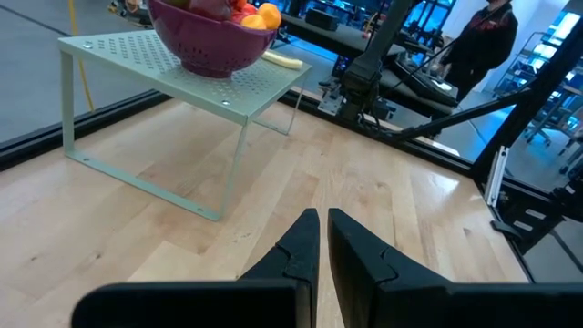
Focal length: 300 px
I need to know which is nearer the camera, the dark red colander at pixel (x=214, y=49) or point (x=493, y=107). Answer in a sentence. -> Between the dark red colander at pixel (x=214, y=49) and point (x=493, y=107), the lens is nearest to the dark red colander at pixel (x=214, y=49).
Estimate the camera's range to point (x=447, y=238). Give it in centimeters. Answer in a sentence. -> In this image, the depth of point (x=447, y=238) is roughly 50.0 cm.
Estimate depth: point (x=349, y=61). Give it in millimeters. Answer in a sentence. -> The camera sees point (x=349, y=61) at a depth of 1136 mm.
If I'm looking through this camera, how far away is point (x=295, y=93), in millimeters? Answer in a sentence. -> Point (x=295, y=93) is at a depth of 813 mm.
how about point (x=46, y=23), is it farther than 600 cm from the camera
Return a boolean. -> False
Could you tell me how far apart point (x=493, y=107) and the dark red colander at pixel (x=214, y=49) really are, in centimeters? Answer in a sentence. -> Measured point to point, point (x=493, y=107) and the dark red colander at pixel (x=214, y=49) are 65.7 cm apart.
